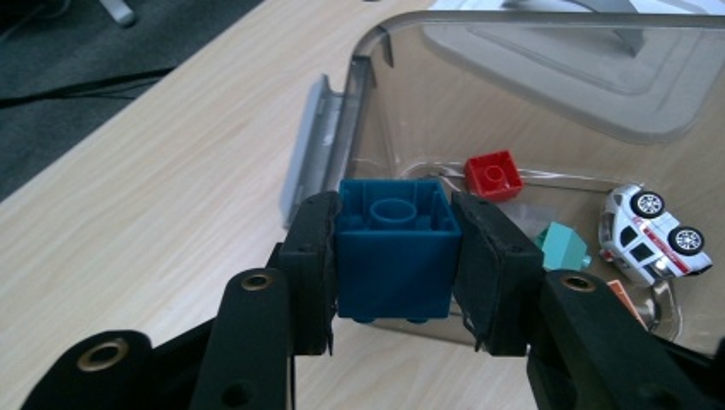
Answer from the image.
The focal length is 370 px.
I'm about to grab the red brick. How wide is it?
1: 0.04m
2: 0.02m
1
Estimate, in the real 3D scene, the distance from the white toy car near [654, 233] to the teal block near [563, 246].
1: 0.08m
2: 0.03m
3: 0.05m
3
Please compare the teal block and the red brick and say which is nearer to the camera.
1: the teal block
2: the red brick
1
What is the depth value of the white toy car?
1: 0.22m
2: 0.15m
1
